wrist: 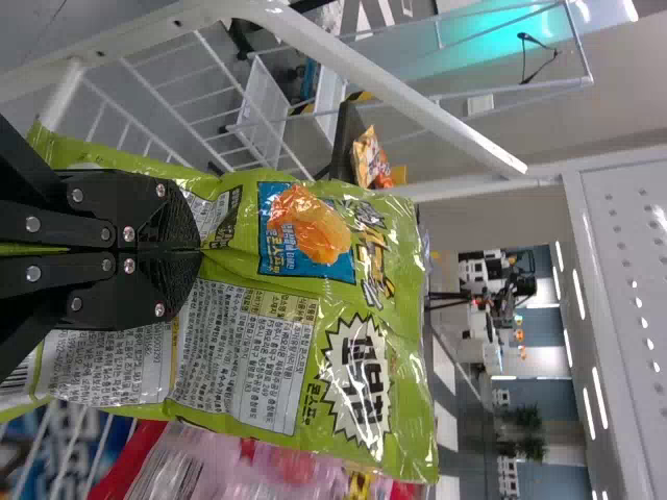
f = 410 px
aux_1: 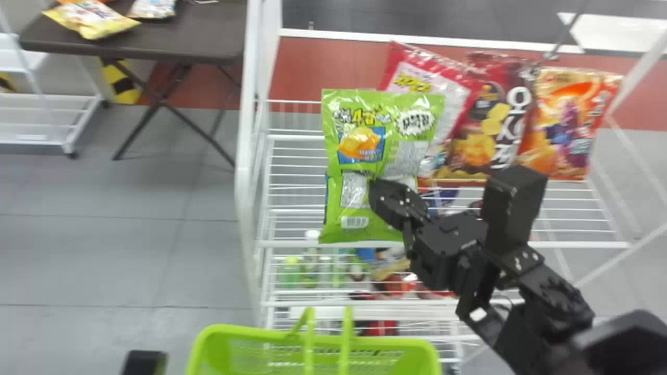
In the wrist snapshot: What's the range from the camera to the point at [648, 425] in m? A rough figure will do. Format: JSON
{"estimate_m": 0.3}
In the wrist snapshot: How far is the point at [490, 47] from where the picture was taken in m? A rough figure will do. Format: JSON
{"estimate_m": 2.1}
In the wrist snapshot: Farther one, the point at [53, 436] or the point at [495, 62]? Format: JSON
{"estimate": "point at [495, 62]"}
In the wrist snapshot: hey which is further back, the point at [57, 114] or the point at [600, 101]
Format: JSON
{"estimate": "point at [600, 101]"}
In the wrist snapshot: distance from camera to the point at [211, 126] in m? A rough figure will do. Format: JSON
{"estimate_m": 2.0}
